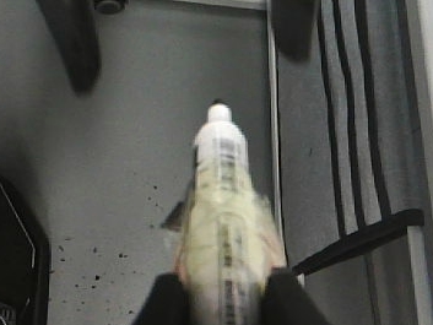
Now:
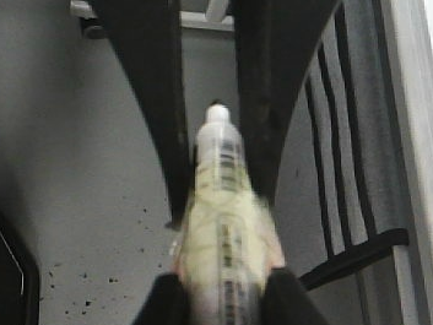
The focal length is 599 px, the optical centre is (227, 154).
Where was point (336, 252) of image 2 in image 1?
[348, 231]
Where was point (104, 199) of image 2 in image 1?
[115, 175]
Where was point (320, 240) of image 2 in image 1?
[333, 220]
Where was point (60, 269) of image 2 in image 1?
[70, 243]
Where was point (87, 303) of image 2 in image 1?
[97, 277]
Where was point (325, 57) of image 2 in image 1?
[343, 33]
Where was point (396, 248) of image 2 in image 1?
[411, 228]
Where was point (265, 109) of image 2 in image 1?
moved
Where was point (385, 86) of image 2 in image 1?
[404, 64]
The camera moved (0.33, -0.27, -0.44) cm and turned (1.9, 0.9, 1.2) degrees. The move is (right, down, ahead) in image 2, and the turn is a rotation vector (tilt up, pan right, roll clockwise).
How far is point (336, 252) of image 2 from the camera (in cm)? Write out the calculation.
Same point in image 1: (348, 231)
Lens distortion: small
Without the rotation = (348, 231) rotated by (-1.9, -0.9, -1.2) degrees = (341, 249)
Parallax in x = 341 - 336 = 5 px, too small to triangulate
Depth by eye ≈ 51.5 cm
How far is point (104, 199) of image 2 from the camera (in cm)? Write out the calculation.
Same point in image 1: (115, 175)
Lens distortion: small
Without the rotation = (115, 175) rotated by (-1.9, -0.9, -1.2) degrees = (106, 197)
Parallax in x = 106 - 104 = 2 px, too small to triangulate
Depth by eye ≈ 112.2 cm
